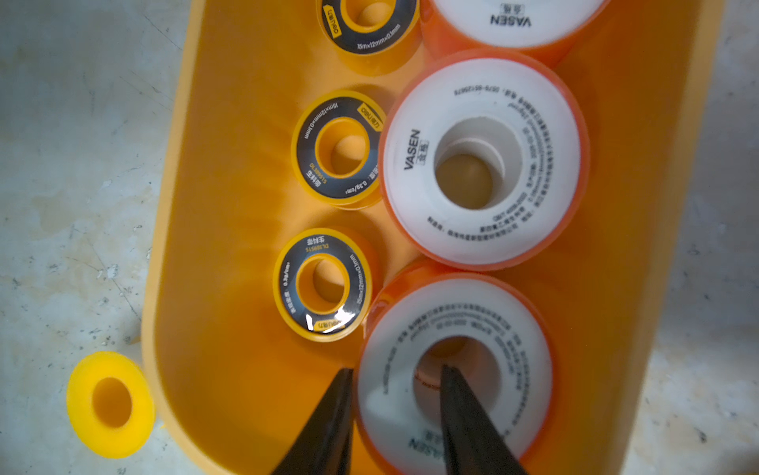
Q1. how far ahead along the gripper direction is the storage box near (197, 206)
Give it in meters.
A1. roughly 0.033 m

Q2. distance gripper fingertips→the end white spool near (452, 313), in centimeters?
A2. roughly 3.4 cm

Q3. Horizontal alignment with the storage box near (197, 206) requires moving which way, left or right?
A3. left

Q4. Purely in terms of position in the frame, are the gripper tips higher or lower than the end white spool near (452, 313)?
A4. lower

